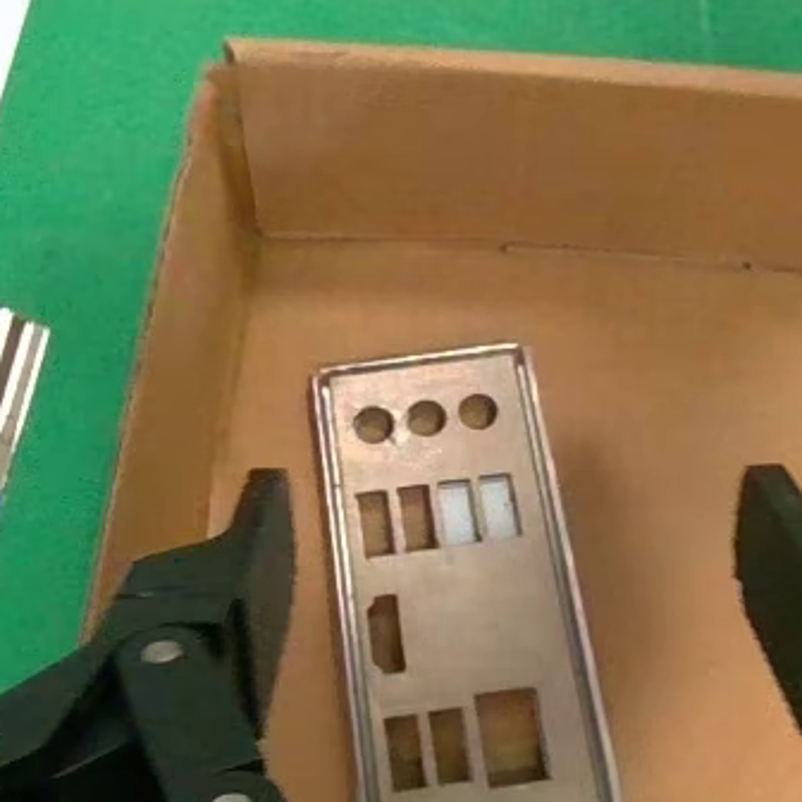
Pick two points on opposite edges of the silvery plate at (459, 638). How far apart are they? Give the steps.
True span ≈ 4.9 cm
Opposite edges: (345, 676), (591, 644)
Apparent span = √((591 − 345)² + (676 − 644)²) = 248 px
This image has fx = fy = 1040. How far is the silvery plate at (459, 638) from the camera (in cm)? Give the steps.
Distance from the camera = focal length × true span / apparent span = 1040 × 4.9 / 248 = 20.5 cm
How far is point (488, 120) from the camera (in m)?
0.21
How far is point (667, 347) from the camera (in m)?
0.23
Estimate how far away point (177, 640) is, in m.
0.12
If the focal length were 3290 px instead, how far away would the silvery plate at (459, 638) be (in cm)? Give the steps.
Distance from the camera = focal length × true span / apparent span = 3290 × 4.9 / 248 = 65.0 cm
